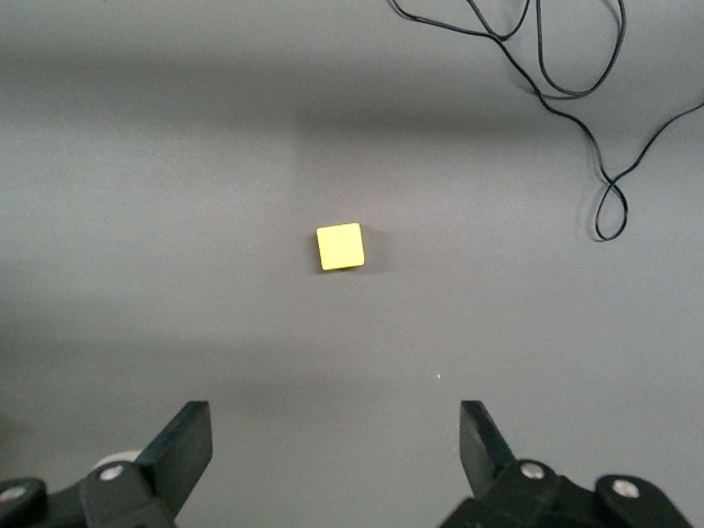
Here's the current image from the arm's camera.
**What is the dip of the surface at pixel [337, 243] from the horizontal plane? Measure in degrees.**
4

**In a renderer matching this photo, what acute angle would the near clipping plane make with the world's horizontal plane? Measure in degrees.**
5

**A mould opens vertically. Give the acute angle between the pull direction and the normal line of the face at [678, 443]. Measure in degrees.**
0

